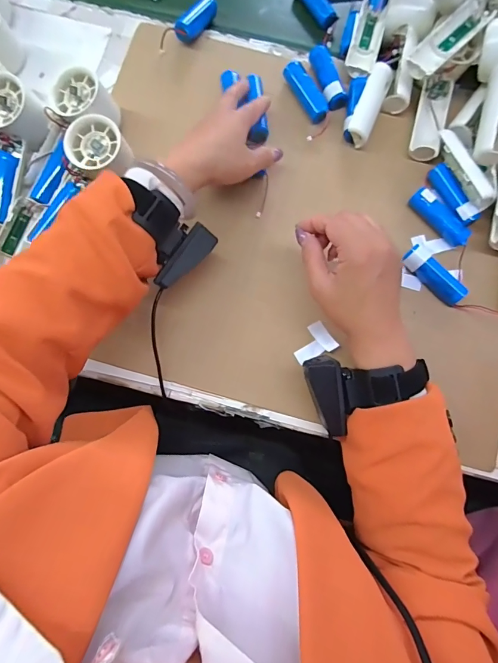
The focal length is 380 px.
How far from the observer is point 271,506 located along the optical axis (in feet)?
1.005

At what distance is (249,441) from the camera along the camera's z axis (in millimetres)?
469

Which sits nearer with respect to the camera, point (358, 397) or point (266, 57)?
point (358, 397)

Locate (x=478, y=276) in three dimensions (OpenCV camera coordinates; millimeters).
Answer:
(249, -60, 408)

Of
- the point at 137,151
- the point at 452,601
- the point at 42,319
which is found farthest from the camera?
the point at 137,151

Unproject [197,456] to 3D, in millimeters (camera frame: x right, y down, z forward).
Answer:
(-54, 131, 400)

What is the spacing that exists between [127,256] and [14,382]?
121 millimetres

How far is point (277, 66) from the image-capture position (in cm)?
45.4

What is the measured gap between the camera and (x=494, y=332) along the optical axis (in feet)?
1.272

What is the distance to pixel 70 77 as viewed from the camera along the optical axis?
39.7 cm

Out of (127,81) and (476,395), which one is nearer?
(476,395)

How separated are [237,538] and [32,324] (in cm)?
21.4

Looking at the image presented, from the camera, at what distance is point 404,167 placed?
0.426 meters

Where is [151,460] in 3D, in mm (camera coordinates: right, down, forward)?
(-80, 105, 313)

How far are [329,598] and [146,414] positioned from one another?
23.4 cm

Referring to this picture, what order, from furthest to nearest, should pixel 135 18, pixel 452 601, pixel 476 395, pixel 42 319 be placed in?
pixel 135 18 > pixel 476 395 > pixel 452 601 > pixel 42 319

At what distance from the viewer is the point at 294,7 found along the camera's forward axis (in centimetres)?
49.3

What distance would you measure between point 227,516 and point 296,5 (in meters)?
0.613

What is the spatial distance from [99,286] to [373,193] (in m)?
0.310

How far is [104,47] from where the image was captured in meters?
0.463

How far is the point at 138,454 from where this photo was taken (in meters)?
0.302

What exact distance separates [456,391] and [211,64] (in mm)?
471

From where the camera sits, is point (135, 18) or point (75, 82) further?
point (135, 18)
